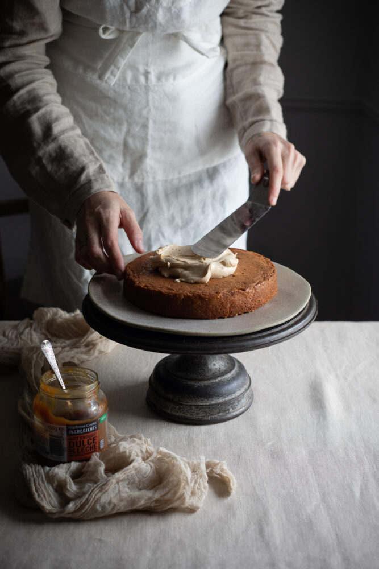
Query: How far off is the jar of dulce de leche at (69, 417) from whoever took this picture?
A: 3773 mm
B: 500 mm
C: 980 mm
D: 1923 mm
Result: C
Query: Depth estimate for the dark metal cake stand, please.
A: 2580 mm
B: 1133 mm
C: 1710 mm
Result: B
Query: How far is the grey ceramic plate from me, looking through this camera?
A: 2250 mm
B: 4869 mm
C: 1040 mm
D: 10533 mm
Result: C
Query: For this photo, is the spot at (198, 315) or the spot at (70, 201) closer to the camera?
A: the spot at (198, 315)
B: the spot at (70, 201)
Result: A
Query: Of the spot at (190, 304) and the spot at (208, 80), which one is farther from the camera?
A: the spot at (190, 304)
B: the spot at (208, 80)
Result: B
Query: In this picture, how far from the camera is the cake crust?
A: 515 mm
B: 2182 mm
C: 1061 mm
D: 4490 mm
Result: C
